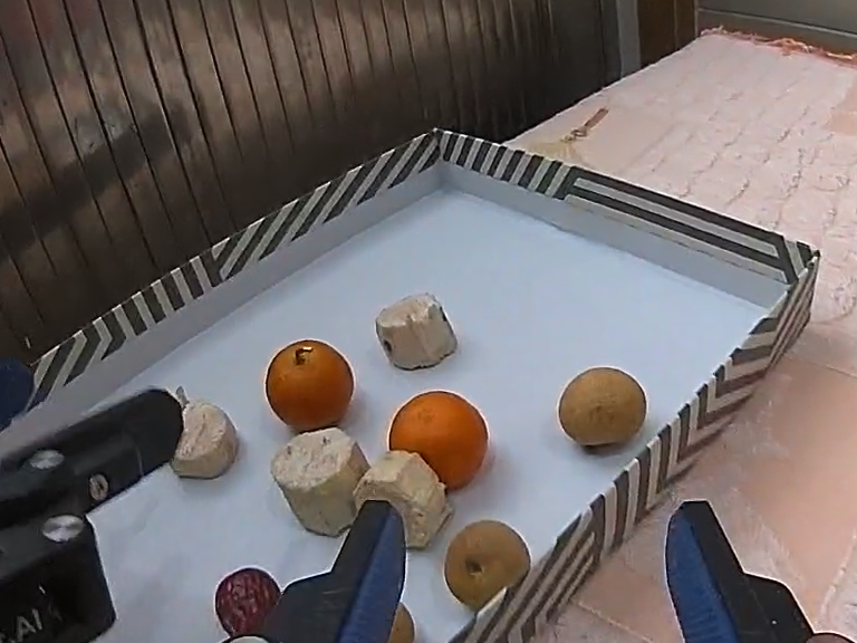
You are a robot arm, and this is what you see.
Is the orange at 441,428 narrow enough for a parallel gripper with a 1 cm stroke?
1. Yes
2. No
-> 2. No
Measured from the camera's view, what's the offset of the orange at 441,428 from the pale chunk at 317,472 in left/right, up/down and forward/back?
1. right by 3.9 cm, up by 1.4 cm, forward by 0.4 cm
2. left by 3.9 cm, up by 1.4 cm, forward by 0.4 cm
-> 1. right by 3.9 cm, up by 1.4 cm, forward by 0.4 cm
